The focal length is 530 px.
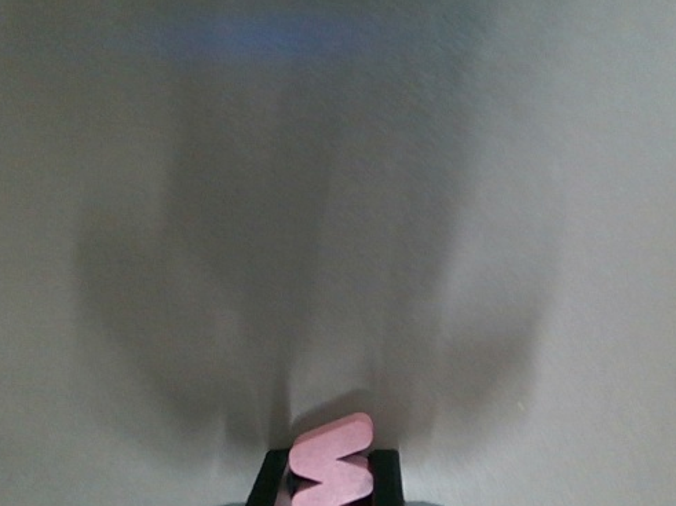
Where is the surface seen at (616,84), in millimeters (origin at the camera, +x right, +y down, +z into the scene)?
(80, -48, 151)

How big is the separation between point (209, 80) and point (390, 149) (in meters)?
0.054

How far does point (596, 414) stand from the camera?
15.4cm

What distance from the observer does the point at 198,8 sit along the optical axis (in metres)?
0.153

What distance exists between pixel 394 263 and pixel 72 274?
0.093 meters

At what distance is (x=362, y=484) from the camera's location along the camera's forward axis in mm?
147

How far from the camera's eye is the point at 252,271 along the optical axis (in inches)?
6.12

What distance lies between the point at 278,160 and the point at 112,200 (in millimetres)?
49

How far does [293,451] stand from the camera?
0.149 metres

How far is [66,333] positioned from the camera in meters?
0.157

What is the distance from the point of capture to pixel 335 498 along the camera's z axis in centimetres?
14.8

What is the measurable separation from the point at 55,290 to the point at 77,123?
48mm

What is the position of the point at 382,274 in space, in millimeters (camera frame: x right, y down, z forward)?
(13, 6, 155)

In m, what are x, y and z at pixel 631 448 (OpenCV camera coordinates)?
(0.090, 0.060, 0.155)

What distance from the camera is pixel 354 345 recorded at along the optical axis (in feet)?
0.511

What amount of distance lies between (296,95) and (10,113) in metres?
0.080

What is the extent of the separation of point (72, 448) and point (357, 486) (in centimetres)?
8.5

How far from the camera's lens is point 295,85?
6.04 inches
